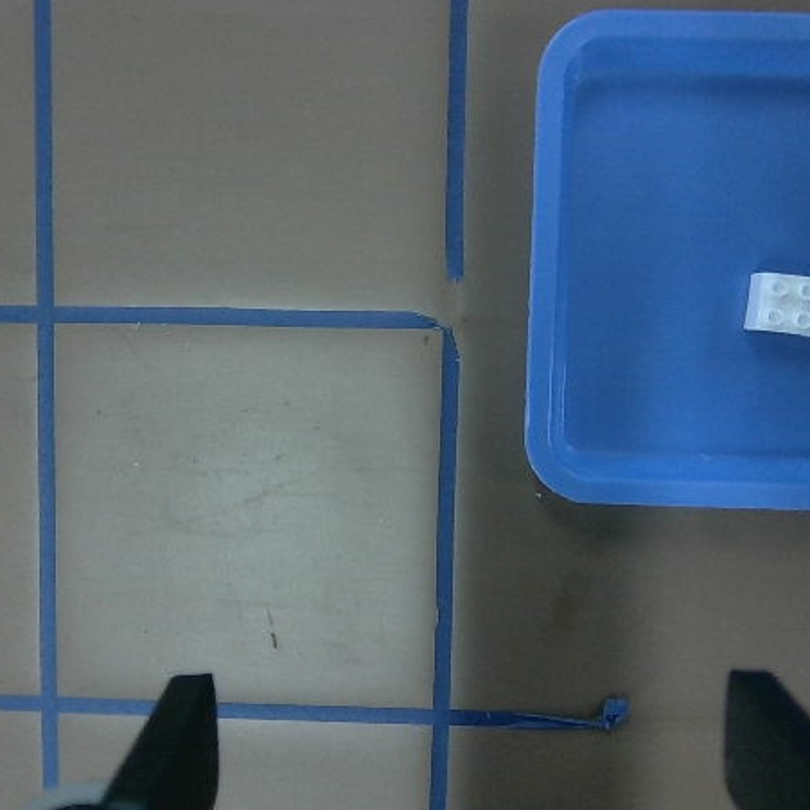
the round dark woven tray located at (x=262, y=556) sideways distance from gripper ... Can't see any round dark woven tray
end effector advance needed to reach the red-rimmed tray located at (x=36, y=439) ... Not in frame
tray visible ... Yes
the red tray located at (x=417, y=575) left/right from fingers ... Red tray not found
